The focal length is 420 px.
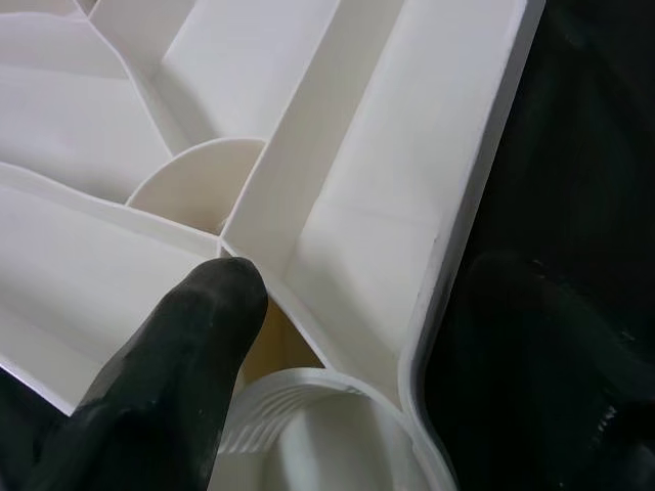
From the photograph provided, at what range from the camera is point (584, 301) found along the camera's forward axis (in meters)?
0.074

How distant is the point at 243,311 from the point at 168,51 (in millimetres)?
184

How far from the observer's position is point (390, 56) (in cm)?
15.9

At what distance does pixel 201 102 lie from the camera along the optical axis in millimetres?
196

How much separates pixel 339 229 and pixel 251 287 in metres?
0.046

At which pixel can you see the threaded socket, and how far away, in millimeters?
(307, 430), 119 millimeters

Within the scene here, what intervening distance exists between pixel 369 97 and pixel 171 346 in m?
0.121

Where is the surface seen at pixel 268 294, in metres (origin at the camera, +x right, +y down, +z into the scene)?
(-0.017, 0.013, 0.114)

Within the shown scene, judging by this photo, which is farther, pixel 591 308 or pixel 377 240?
pixel 377 240

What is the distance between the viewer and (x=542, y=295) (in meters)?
0.071

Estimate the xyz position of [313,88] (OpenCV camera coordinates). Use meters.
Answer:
(-0.006, -0.056, 0.144)

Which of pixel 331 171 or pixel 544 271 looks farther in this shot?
pixel 331 171

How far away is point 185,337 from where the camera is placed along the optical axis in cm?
6.3

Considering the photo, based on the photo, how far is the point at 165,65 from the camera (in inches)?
8.18

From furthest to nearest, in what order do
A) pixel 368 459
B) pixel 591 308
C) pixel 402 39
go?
pixel 402 39
pixel 368 459
pixel 591 308

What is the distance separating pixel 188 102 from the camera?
0.198 meters

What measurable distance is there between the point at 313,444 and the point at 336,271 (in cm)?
5.1

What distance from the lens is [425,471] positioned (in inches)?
3.12
